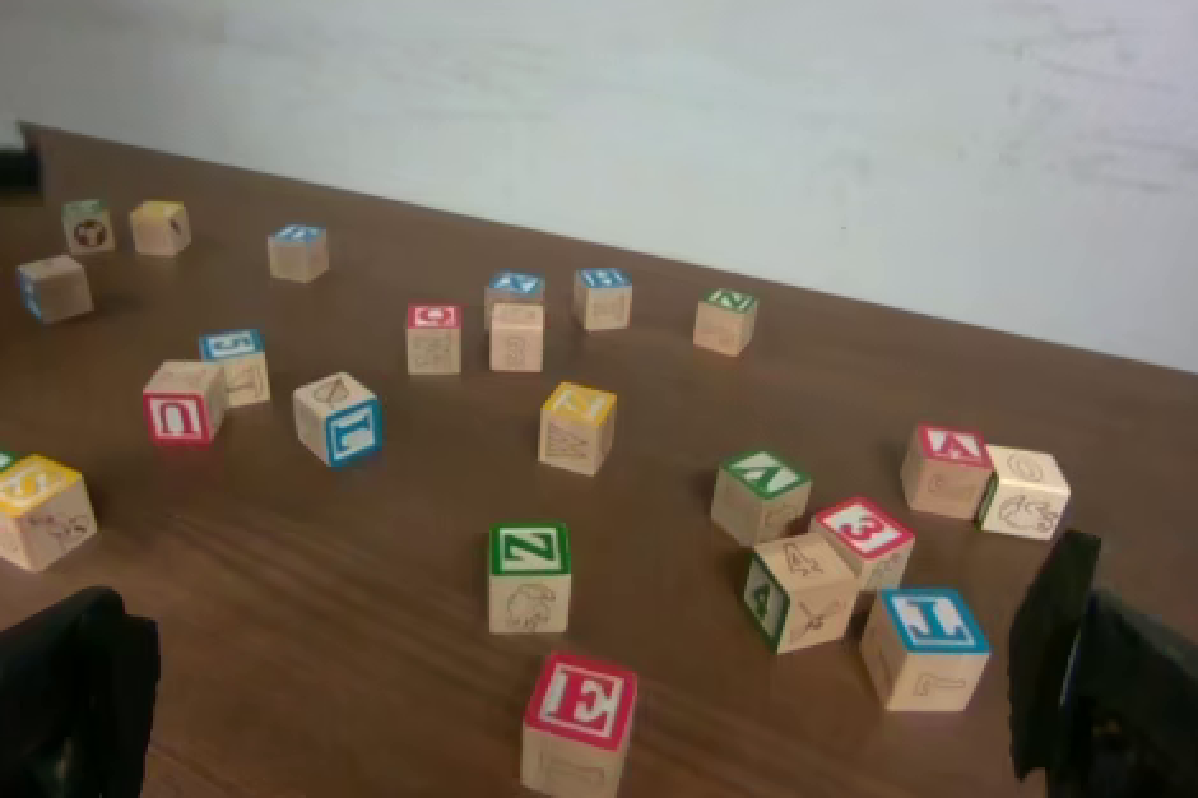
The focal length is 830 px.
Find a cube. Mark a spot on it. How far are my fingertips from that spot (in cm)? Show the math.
Where the fingertips would meet: pixel (541, 640), depth: about 9.5 cm
Cube: pixel (926, 653), depth: about 28.3 cm
Forward = object depth - fingertip depth = 28.3 - 9.5 = 18.8 cm
Right of the fingertips: about 13.2 cm
Down from the fingertips: about 7.4 cm
Straight-line distance = sqrt(forward^2 + right^2 + down^2) = sqrt(18.8^2 + 13.2^2 + 7.4^2) = 24.1 cm
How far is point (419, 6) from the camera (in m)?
0.659
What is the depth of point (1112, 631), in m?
0.078
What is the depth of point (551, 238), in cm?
68.1
